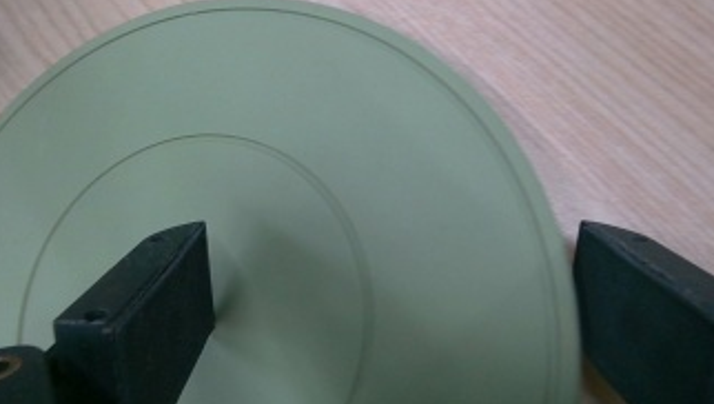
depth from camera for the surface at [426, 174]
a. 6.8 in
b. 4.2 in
b. 4.2 in
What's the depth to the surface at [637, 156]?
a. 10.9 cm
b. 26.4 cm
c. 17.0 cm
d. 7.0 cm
a. 10.9 cm
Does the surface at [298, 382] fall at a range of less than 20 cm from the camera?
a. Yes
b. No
a. Yes
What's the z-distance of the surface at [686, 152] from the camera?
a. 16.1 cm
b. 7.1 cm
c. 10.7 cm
c. 10.7 cm
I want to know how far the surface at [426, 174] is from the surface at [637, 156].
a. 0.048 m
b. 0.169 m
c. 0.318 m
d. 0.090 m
a. 0.048 m
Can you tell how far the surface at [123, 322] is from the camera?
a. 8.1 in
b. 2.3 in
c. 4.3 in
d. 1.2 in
b. 2.3 in
